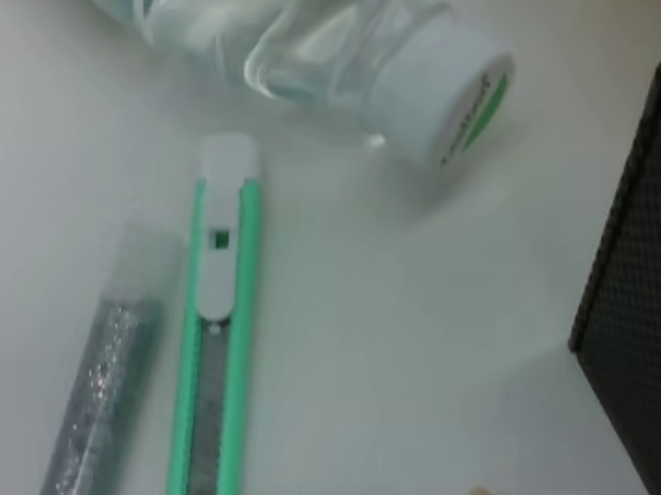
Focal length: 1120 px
check: width of the bottle cap at pixel (436, 93) < 0.01 m?

no

Tell me how far into the scene the bottle cap at pixel (436, 93) sits, measured from the camera. In m, please.

roughly 0.23 m

